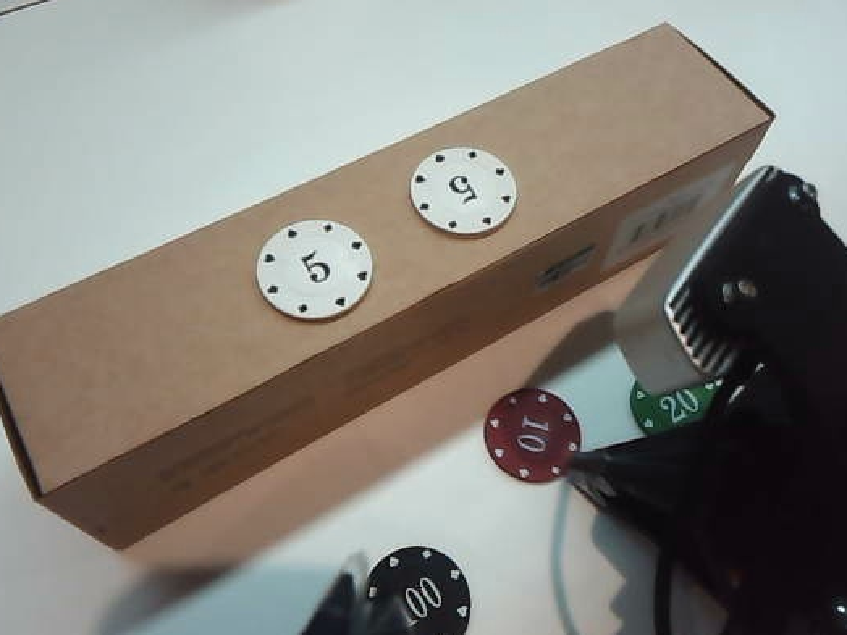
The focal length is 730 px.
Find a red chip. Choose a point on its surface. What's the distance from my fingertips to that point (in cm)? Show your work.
Where the fingertips would meet: at (360, 606), depth: about 9.5 cm
Red chip: at (532, 430), depth: about 29.4 cm
Forward = object depth - fingertip depth = 29.4 - 9.5 = 19.9 cm
Right of the fingertips: about 4.9 cm
Down from the fingertips: about 1.0 cm
Distance = sqrt(forward^2 + right^2 + down^2) = sqrt(19.9^2 + 4.9^2 + 1.0^2) = 20.5 cm
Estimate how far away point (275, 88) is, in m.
0.375
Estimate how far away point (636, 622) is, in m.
0.263
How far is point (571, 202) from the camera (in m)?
0.265
